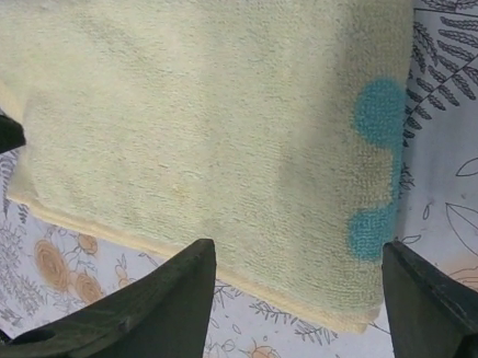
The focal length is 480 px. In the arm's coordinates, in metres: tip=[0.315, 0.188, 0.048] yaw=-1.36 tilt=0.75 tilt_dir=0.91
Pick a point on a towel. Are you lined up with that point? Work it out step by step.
Towel: at (204, 101)
Going straight down, the gripper lands at: (332, 221)
Error right in the picture ≈ -0.062 m
Error up in the picture ≈ 0.037 m
Picture right, in the arm's axes = (cos(yaw), sin(yaw)) = (cos(-1.36), sin(-1.36)) = (0.209, -0.978)
Picture up, in the arm's axes = (-sin(yaw), cos(yaw)) = (0.978, 0.209)
Move = error right × picture right + error up × picture up = -0.062 × (0.209, -0.978) + 0.037 × (0.978, 0.209) = (0.023, 0.068) m
New position = tip + move = (0.315, 0.188) + (0.023, 0.068) = (0.338, 0.256) m
Distance to move = √(0.023² + 0.068²) = 0.072 m
Lined up (within 0.02 m)? 0.072 ≥ 0.02, so no
